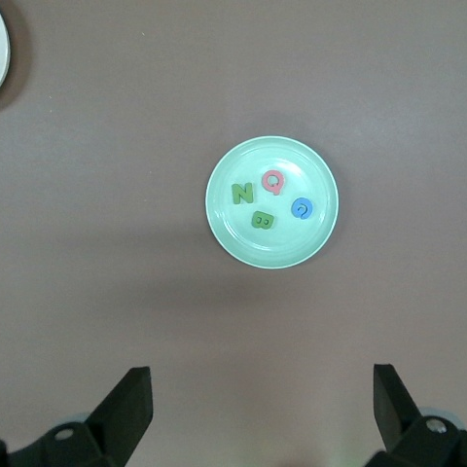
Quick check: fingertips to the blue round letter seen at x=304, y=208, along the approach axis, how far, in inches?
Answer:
16.7
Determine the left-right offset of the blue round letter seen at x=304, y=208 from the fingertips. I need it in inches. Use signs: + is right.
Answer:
+1.6
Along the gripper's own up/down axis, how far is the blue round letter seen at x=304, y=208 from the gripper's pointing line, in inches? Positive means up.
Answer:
+2.0
